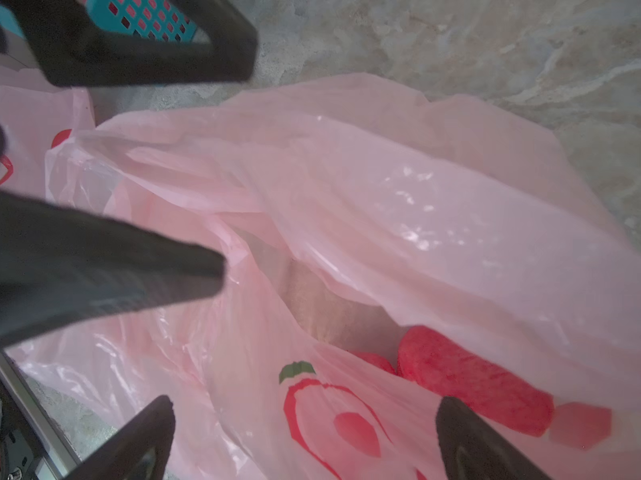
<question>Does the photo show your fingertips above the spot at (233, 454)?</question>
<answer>yes</answer>
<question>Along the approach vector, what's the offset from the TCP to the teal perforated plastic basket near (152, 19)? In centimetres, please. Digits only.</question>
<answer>28.2</answer>
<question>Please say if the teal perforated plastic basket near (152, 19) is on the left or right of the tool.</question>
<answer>left</answer>
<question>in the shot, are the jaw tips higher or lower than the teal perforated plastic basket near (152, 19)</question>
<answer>lower</answer>
